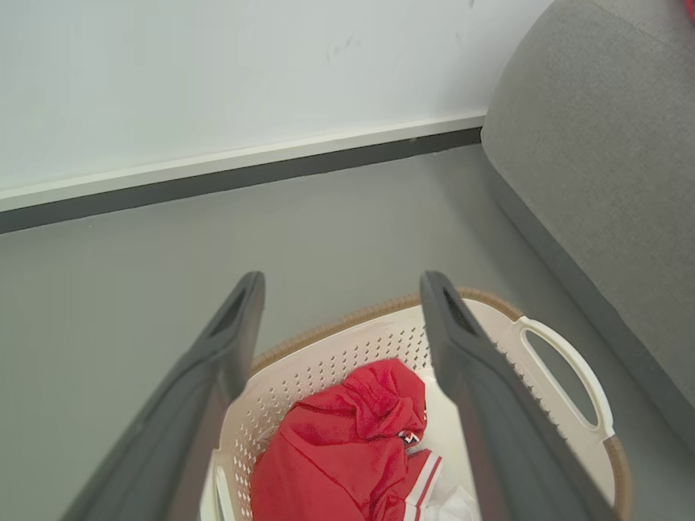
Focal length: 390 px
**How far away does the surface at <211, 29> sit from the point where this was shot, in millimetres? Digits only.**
452

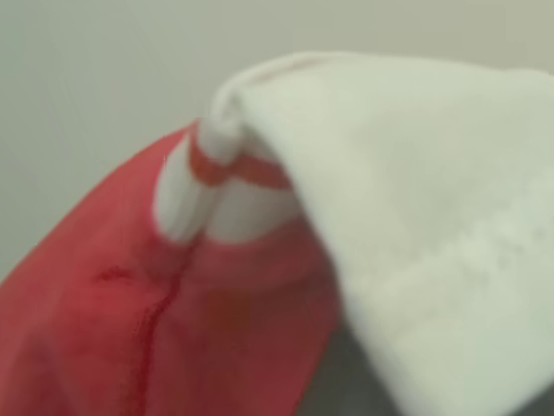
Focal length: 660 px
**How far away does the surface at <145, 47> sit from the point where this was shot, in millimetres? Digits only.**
684

